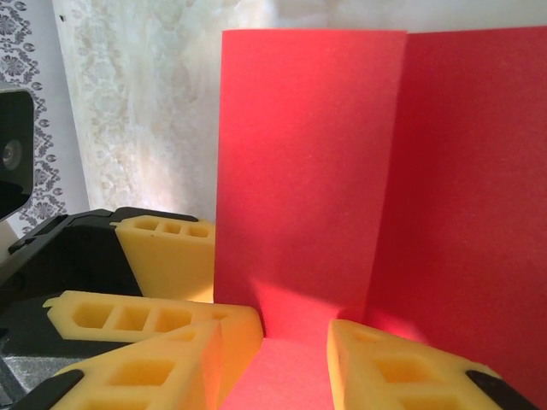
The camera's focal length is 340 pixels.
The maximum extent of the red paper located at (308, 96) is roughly 8 centimeters.
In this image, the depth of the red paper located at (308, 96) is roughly 8 centimeters.
